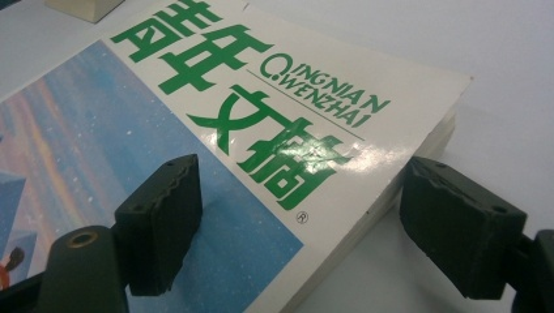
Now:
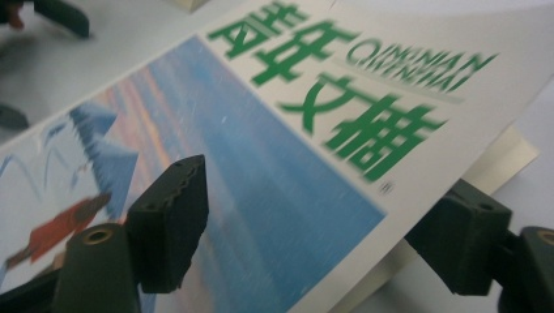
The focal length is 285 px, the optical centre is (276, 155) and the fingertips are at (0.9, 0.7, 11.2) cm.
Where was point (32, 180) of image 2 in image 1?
out of view
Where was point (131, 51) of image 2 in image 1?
[26, 68]
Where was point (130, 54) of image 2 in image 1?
[25, 71]
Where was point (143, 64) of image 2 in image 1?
[39, 76]
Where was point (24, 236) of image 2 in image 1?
out of view
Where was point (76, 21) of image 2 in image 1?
out of view
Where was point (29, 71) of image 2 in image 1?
out of view
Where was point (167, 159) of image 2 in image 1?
[62, 182]
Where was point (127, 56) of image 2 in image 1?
[21, 74]
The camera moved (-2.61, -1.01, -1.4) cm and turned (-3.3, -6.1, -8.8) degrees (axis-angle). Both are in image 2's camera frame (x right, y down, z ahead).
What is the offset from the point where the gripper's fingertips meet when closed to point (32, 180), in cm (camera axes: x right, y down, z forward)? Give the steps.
In image 1: out of view, so can't triangulate
Depth ≈ 17.5 cm
Right of the camera ≈ -15.2 cm
Down from the camera ≈ 1.5 cm
From the fingertips = (right, down, depth) − fingertips = (-15.2, 1.5, 17.5) − (0.9, 0.7, 11.2) = (-16.1, 0.8, 6.3) cm
If I closed now, would that point be between the fingertips? no
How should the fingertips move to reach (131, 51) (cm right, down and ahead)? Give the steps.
In image 1: (26, 68)
Lens distortion: small
Without the rotation = (26, 68) rotated by (3.3, 6.1, 8.8) degrees = (86, 24)
Disparity in x = 86 − 131 = -45 px
Pixels from centre = 86 − 276 = -190 px
Depth = (focal length × move right − pixels from centre × move ahead) / disparity = (285 × (-2.61) − (-190) × (-1.4)) / (-45) = (-743.85 − 266) / (-45) = -1009.85 / (-45) = 22.4 cm
Right of the camera ≈ -11.5 cm
Down from the camera ≈ -8.3 cm
From the fingertips = (right, down, depth) − fingertips = (-11.5, -8.3, 22.4) − (0.9, 0.7, 11.2) = (-12.4, -9.0, 11.2) cm
If I closed now, would that point be between the fingertips? no
